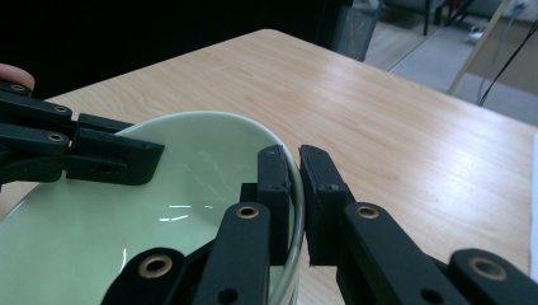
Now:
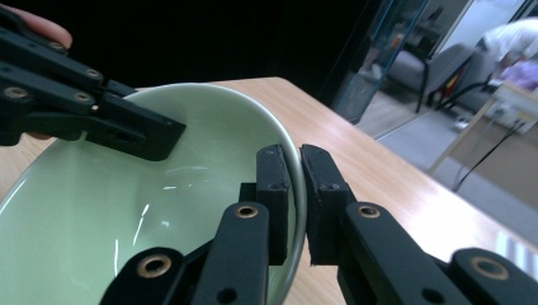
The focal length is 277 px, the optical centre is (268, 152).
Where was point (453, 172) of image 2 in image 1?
[475, 87]
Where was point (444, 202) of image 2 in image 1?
[470, 118]
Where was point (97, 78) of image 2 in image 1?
moved
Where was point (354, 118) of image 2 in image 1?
[359, 57]
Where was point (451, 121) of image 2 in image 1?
[464, 34]
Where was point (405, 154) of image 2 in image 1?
[419, 81]
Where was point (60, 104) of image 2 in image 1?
moved
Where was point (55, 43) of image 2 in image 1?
moved
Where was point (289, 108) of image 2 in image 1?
[284, 58]
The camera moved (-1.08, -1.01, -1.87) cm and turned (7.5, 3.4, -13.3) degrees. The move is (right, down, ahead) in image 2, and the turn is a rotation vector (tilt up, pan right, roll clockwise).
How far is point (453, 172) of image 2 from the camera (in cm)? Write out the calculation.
Match in image 1: (475, 87)
Lens distortion: small
Without the rotation = (475, 87) rotated by (-7.5, -3.4, 13.3) degrees = (453, 170)
Parallax in y = 170 - 172 = -2 px, too small to triangulate
Estimated depth ~ 166.3 cm
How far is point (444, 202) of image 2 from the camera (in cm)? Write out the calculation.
Match in image 1: (470, 118)
Lens distortion: small
Without the rotation = (470, 118) rotated by (-7.5, -3.4, 13.3) degrees = (445, 198)
Parallax in y = 198 - 202 = -4 px, too small to triangulate
Estimated depth ~ 42.9 cm
